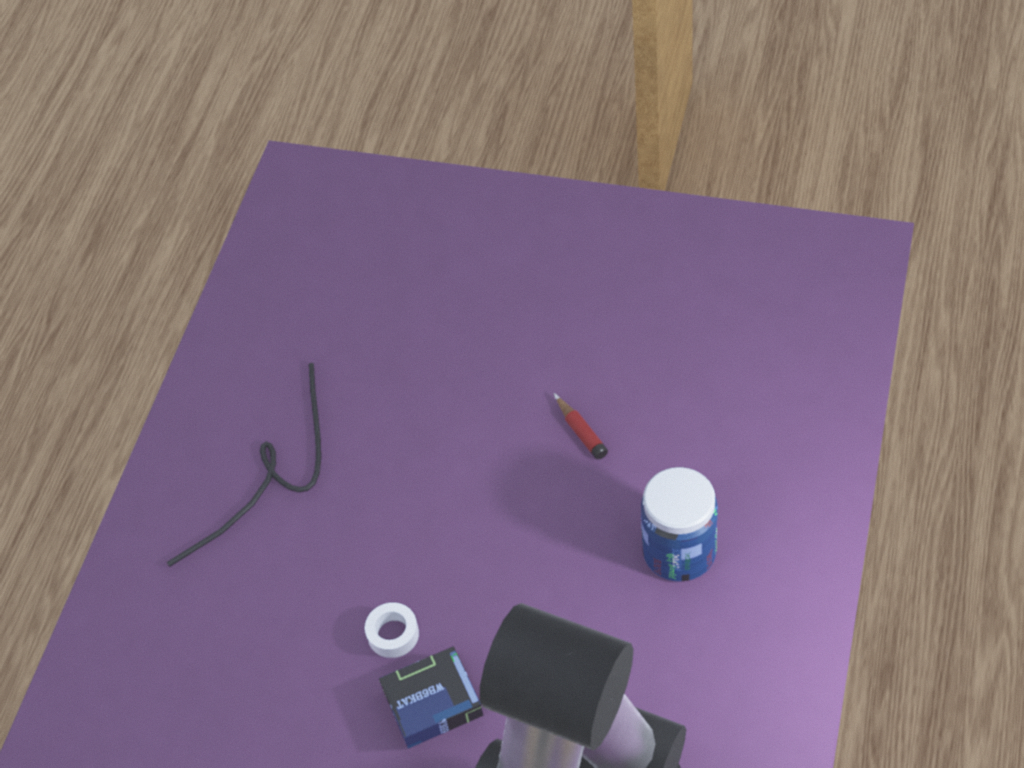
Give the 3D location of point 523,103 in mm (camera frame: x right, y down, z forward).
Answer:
(23, -553, 3366)

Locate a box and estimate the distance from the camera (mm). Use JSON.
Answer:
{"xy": [431, 697], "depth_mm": 1646}

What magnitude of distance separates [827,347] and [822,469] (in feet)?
0.52

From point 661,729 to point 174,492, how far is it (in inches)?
24.99

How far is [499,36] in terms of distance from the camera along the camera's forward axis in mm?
3482

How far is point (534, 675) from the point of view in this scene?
1149 millimetres

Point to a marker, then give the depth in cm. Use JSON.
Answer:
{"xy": [582, 430], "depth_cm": 182.3}

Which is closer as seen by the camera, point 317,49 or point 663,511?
point 663,511

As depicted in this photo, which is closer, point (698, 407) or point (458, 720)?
point (458, 720)

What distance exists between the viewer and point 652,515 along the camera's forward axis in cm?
164.9

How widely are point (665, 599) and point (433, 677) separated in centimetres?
24.7

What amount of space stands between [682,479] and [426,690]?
32.2 centimetres

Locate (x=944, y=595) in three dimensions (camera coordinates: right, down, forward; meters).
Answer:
(0.676, 0.331, 2.670)

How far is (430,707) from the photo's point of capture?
1640 mm

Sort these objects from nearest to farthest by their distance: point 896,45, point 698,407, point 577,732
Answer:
1. point 577,732
2. point 698,407
3. point 896,45

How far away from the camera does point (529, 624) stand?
1.17 meters

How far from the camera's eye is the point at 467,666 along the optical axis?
1.69 metres

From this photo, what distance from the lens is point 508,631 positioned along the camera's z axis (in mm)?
1164

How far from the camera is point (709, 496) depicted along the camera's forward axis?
1.66 metres
